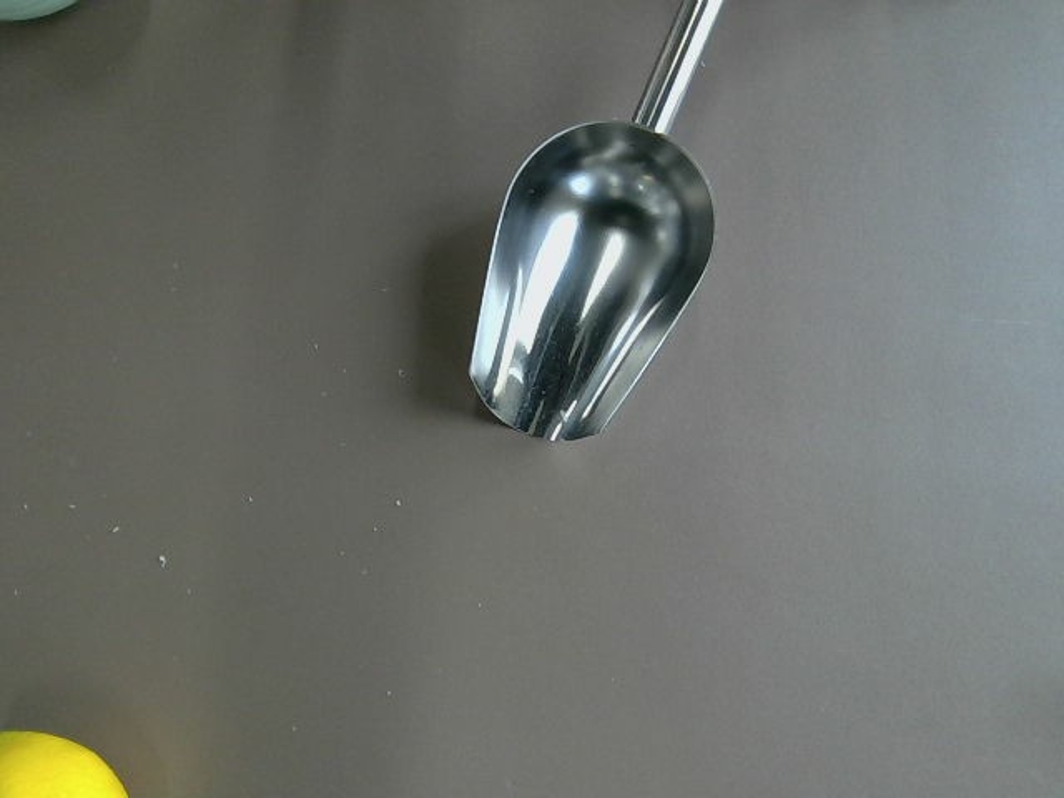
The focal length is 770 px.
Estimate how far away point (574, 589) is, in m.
0.365
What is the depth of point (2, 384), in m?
0.376
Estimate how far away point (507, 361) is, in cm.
36.0
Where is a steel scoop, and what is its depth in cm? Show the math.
Location: (604, 236)
Edges: (545, 437), (655, 63)
Size in pixels = sqrt((655 - 545)^2 + (437 - 63)^2) = 390 px
Actual size: about 18.1 cm
Distance = focal length * actual size / size in pixels = 770 * 18.1 / 390 = 35.7 cm
